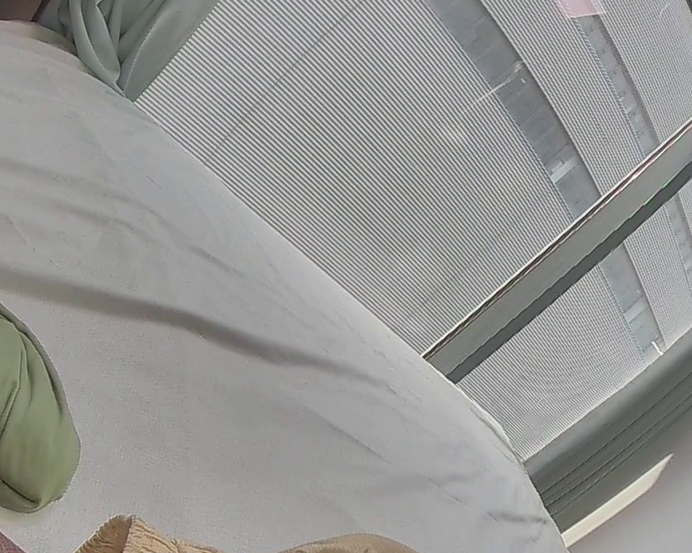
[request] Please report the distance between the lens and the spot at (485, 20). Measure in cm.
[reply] 113.6
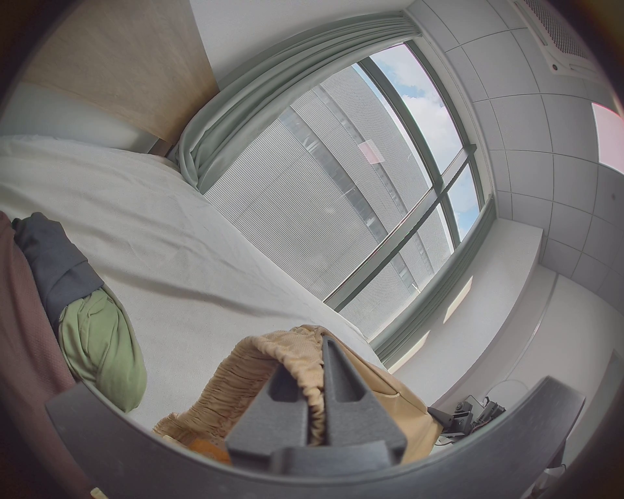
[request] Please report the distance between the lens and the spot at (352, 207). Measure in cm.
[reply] 127.9
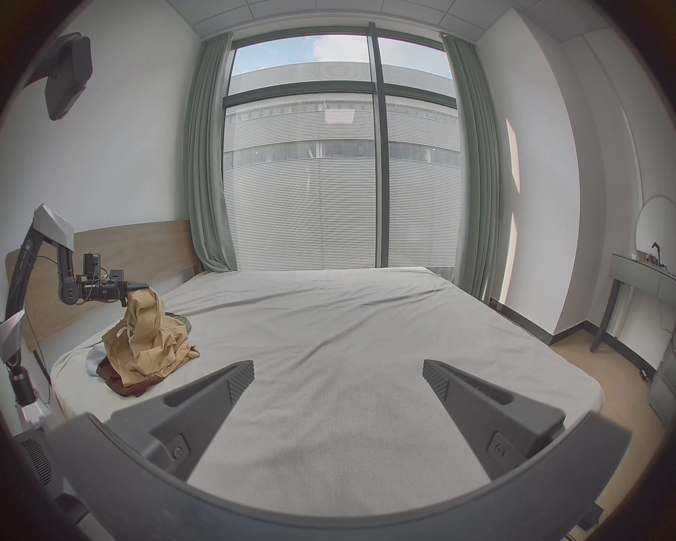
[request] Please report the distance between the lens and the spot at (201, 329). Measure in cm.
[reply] 61.4
